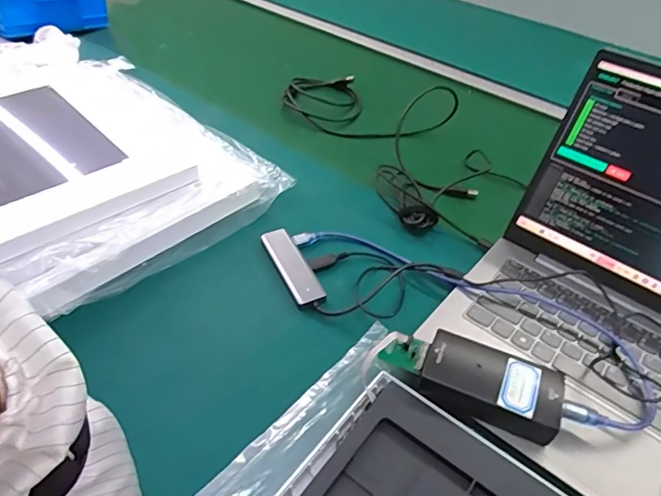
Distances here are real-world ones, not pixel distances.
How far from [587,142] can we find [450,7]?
970mm

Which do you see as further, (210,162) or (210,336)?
(210,162)

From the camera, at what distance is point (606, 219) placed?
0.47 meters

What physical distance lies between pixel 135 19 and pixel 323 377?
1.03m

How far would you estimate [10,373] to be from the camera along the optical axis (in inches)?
5.25

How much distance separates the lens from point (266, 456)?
0.35 m

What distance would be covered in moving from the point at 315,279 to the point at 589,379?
0.25 meters

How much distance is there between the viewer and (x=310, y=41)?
39.12 inches

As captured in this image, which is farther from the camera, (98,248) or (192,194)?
(192,194)

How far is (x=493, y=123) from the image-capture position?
82.6cm

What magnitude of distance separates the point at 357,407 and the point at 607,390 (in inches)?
8.25

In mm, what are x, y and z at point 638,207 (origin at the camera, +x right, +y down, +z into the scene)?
(296, -39, 455)

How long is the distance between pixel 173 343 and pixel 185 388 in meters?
0.05

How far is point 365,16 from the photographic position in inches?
53.56

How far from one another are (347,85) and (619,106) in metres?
0.47

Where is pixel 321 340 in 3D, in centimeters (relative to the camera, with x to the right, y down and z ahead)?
(-0.8, 8.2, 42.7)

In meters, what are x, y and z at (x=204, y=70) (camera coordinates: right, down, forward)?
(-0.255, -0.359, 0.980)

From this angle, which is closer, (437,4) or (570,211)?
(570,211)

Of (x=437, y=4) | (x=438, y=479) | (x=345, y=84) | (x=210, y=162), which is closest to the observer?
(x=438, y=479)

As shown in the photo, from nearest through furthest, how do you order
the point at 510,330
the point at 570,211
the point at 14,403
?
the point at 14,403 → the point at 510,330 → the point at 570,211

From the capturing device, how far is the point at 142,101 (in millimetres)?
675

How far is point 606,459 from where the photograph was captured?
0.35m

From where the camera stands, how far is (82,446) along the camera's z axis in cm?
18.9
